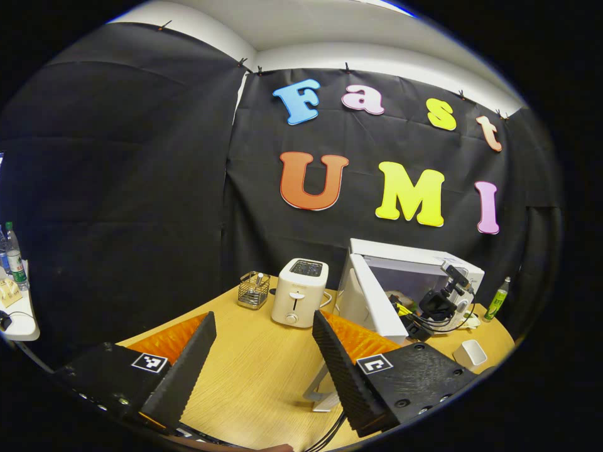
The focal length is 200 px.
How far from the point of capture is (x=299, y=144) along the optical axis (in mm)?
863

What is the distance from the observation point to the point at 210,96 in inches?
26.66

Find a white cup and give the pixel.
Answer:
(471, 355)

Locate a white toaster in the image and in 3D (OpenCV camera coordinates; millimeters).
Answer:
(299, 291), at (0, 170, 437)

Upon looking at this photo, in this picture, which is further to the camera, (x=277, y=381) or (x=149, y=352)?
(x=277, y=381)

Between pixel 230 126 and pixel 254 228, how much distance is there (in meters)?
0.588

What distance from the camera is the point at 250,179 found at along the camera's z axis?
0.883 metres

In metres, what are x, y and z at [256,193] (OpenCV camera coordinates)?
(-0.201, -0.168, 0.884)

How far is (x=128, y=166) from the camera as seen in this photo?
465 millimetres

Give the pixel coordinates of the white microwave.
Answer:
[417, 258]

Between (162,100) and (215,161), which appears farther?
(215,161)

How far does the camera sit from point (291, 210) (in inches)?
34.33

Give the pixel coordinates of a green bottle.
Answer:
(495, 300)

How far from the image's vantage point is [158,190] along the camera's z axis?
0.590 meters

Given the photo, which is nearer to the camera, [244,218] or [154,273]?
[154,273]

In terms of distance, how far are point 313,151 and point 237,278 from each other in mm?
780

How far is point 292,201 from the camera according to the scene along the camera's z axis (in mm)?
873

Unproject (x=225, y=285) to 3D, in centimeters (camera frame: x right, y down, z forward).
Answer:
(-39.0, 35.8, 94.8)

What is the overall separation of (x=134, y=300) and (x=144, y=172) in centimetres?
55.8

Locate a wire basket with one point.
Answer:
(254,290)

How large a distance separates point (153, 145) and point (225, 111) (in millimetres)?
429

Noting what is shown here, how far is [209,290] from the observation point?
2.822ft
